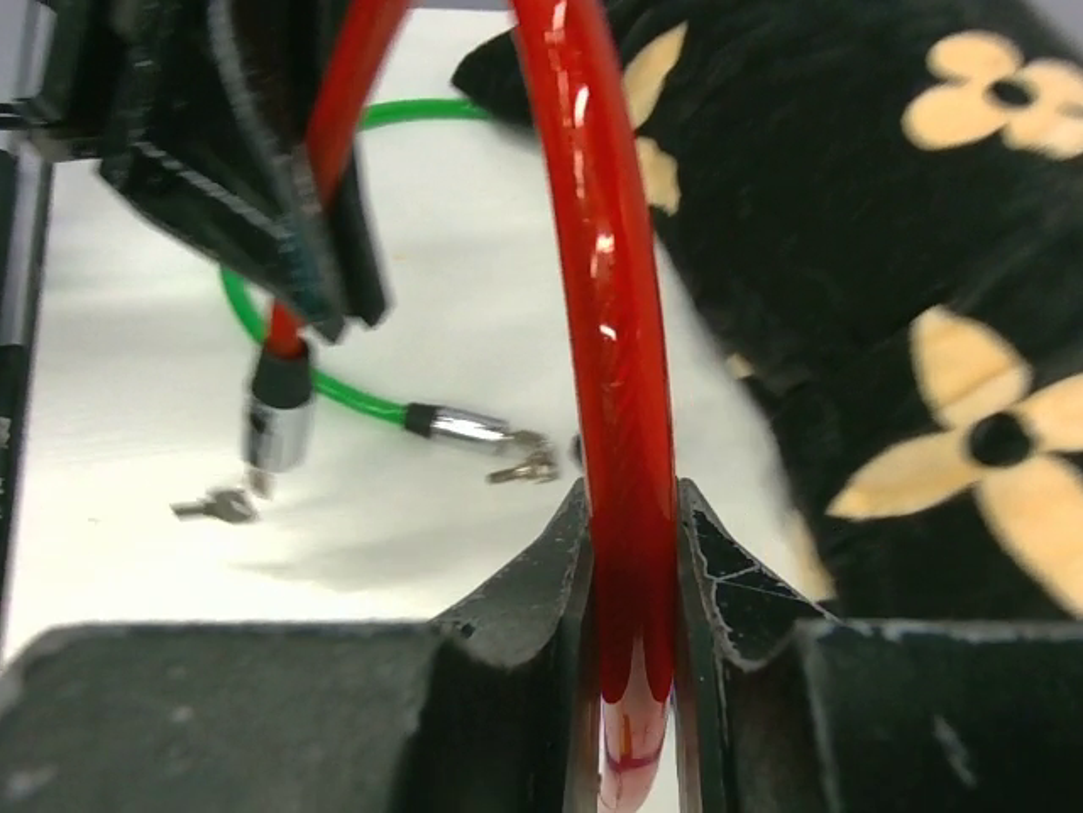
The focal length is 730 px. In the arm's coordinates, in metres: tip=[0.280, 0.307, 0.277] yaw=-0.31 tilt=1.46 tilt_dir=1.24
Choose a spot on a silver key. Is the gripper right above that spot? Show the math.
Silver key: at (229, 507)
Where the gripper would land: (517, 717)
Offset right in the picture ≈ -0.163 m
Offset up in the picture ≈ 0.097 m
Picture right, in the arm's axes = (cos(yaw), sin(yaw)) = (cos(-0.31), sin(-0.31)) = (0.952, -0.305)
Picture up, in the arm's axes = (-sin(yaw), cos(yaw)) = (0.305, 0.952)
Move = offset right · picture right + offset up · picture up = -0.163 · (0.952, -0.305) + 0.097 · (0.305, 0.952) = (-0.126, 0.142) m
Goal = tip + move = (0.280, 0.307) + (-0.126, 0.142) = (0.154, 0.449) m
Length of the move = √((-0.126)² + 0.142²) = 0.190 m
Lined up (within 0.02 m)? 0.190 ≥ 0.02, so no
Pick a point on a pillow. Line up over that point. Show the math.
Pillow: at (1046, 346)
Where the gripper would land: (517, 717)
Offset right in the picture ≈ 0.218 m
Offset up in the picture ≈ 0.144 m
Picture right, in the arm's axes = (cos(yaw), sin(yaw)) = (cos(-0.31), sin(-0.31)) = (0.952, -0.305)
Picture up, in the arm's axes = (-sin(yaw), cos(yaw)) = (0.305, 0.952)
Move = offset right · picture right + offset up · picture up = 0.218 · (0.952, -0.305) + 0.144 · (0.305, 0.952) = (0.251, 0.071) m
Goal = tip + move = (0.280, 0.307) + (0.251, 0.071) = (0.531, 0.378) m
Length of the move = √(0.251² + 0.071²) = 0.261 m
Lined up already (within 0.02 m)? 0.261 ≥ 0.02, so no
